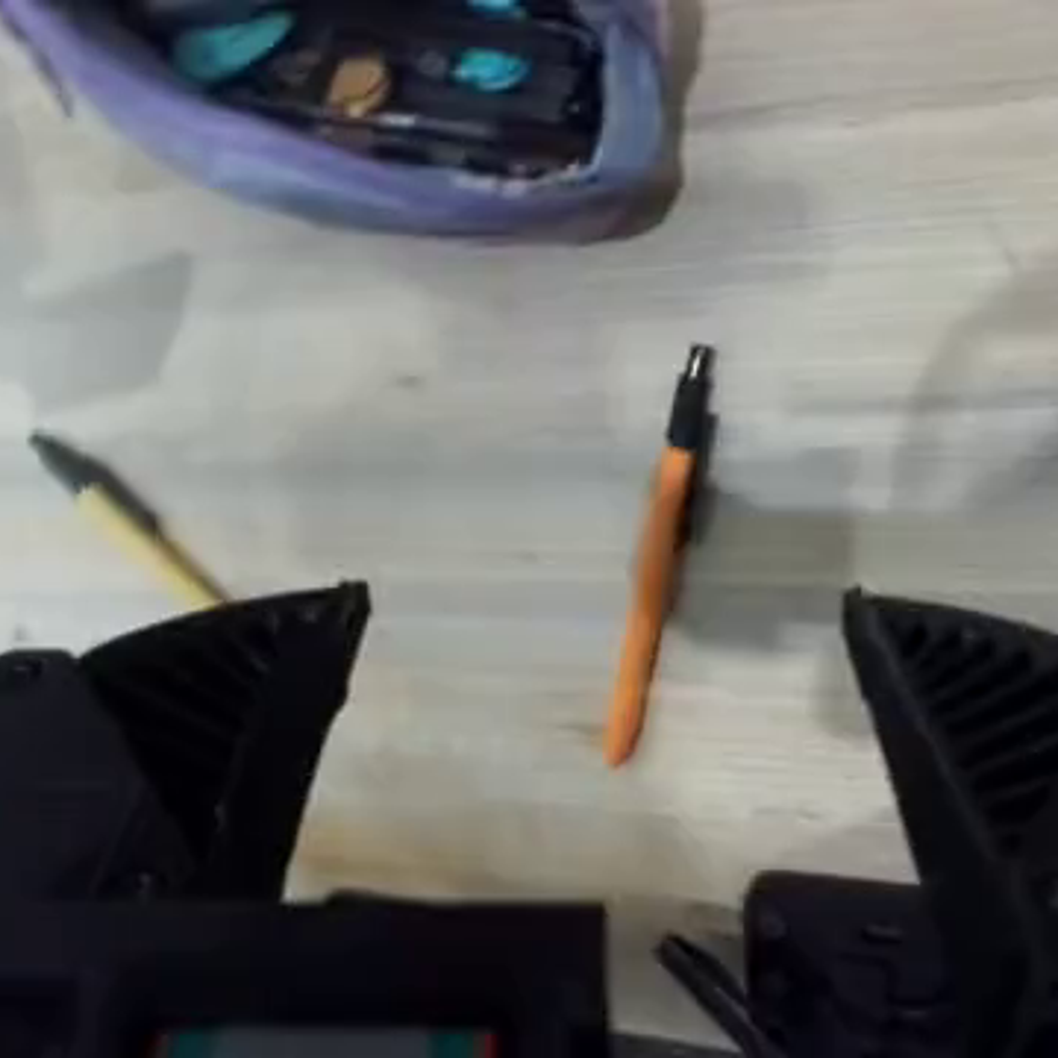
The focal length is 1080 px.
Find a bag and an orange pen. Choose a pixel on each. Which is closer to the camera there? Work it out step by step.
Bag: pixel (248, 157), depth: about 29.9 cm
Orange pen: pixel (686, 439), depth: about 34.6 cm
Depths: 29.9 < 34.6
Answer: bag
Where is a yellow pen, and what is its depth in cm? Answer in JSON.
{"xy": [119, 512], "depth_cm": 42.8}
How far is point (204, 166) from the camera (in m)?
0.303
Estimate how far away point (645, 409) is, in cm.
35.6
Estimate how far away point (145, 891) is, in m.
0.127
